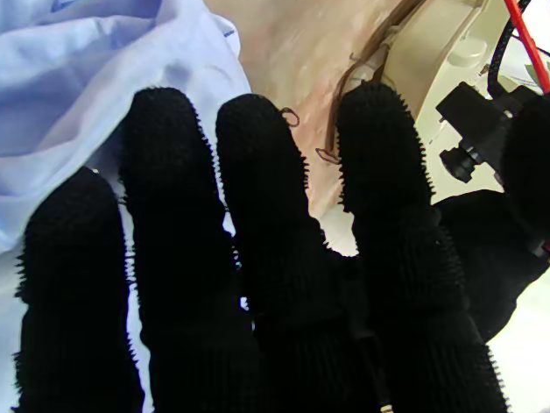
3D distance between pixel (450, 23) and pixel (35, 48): 333 millimeters
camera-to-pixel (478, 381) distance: 84 millimeters
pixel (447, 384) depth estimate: 85 millimeters
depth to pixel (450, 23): 376 millimeters
